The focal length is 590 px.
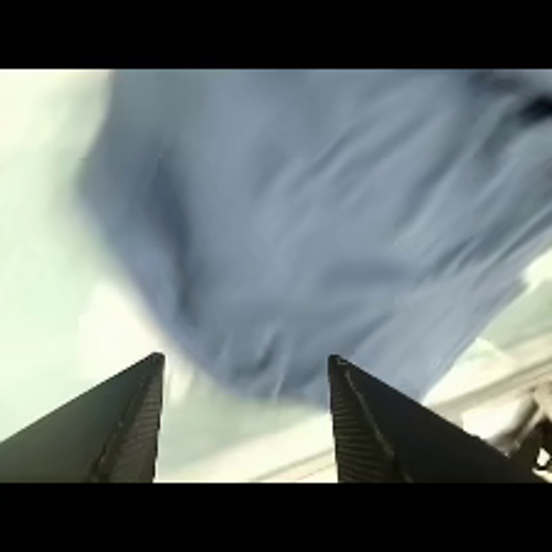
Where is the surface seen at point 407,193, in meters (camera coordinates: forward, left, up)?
(0.345, -0.088, 0.054)

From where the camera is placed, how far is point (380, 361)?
1.454 feet

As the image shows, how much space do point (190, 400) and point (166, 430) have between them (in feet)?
0.08

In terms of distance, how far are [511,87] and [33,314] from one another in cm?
28.7

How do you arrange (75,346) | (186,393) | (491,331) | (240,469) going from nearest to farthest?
1. (75,346)
2. (186,393)
3. (240,469)
4. (491,331)

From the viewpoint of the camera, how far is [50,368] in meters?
0.28

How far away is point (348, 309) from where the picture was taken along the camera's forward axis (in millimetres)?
379

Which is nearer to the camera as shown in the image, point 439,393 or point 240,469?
point 240,469

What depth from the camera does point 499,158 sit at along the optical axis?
1.230 ft

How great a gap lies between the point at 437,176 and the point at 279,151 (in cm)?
12.2

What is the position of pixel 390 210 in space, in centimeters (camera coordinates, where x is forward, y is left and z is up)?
(34.5, -7.8, 4.4)

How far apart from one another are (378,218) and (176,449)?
189 mm

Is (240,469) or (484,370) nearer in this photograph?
(240,469)

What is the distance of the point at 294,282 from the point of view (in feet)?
1.09

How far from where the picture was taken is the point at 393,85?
292mm

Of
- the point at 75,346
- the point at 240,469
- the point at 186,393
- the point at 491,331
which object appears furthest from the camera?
the point at 491,331

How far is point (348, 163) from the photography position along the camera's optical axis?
1.001 ft

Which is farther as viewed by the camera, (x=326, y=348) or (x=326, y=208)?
(x=326, y=348)

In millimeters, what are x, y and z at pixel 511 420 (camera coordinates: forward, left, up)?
(695, -299, -158)

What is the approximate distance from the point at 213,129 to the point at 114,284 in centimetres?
8.2

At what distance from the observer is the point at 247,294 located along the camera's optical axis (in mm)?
319

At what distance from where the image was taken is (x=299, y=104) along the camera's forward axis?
0.27m

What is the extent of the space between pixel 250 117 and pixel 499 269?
28.4 cm
